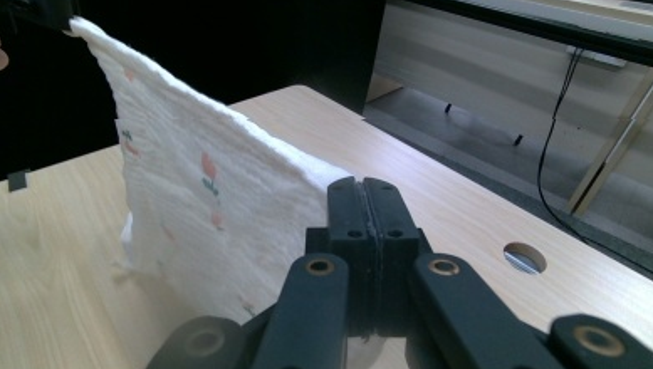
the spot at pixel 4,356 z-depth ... 33 cm
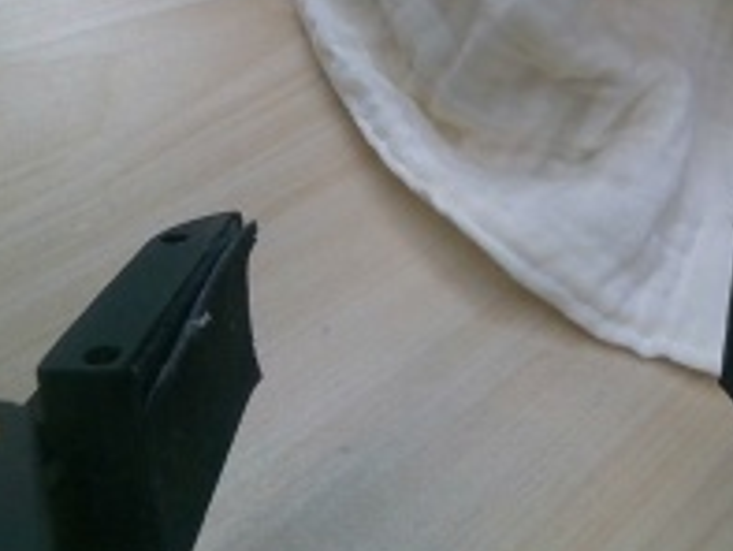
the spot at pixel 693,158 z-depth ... 19 cm
